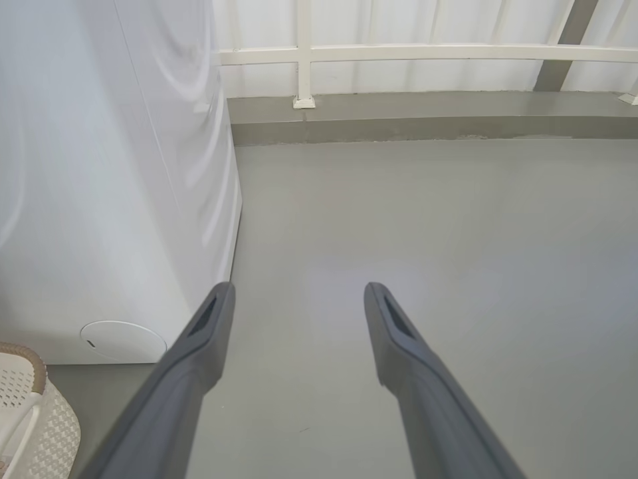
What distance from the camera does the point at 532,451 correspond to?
388mm

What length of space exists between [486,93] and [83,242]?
3.933ft

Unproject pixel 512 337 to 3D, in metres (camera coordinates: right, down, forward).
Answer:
(0.283, 0.144, 0.501)

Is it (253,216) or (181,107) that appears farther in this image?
(253,216)

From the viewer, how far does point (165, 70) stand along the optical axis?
0.908 feet

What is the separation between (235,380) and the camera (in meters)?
0.437

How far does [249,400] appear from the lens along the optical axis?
420mm

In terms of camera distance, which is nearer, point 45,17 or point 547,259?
point 45,17

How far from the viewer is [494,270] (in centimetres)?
59.8

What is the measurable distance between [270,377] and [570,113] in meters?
1.099

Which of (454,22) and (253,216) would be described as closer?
(253,216)

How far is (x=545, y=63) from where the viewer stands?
107.2 centimetres

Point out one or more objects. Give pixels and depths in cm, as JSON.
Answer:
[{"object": "washing machine", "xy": [82, 165], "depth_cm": 22.1}, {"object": "white railing", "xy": [462, 54], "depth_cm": 91.4}, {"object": "round filter cap", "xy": [123, 340], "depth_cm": 38.1}]

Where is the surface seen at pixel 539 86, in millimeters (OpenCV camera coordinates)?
(729, -504, 1115)

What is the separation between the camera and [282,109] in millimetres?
952

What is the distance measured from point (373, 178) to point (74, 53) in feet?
2.270

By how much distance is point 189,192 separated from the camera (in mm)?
339

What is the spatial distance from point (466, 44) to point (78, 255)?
1.054 metres
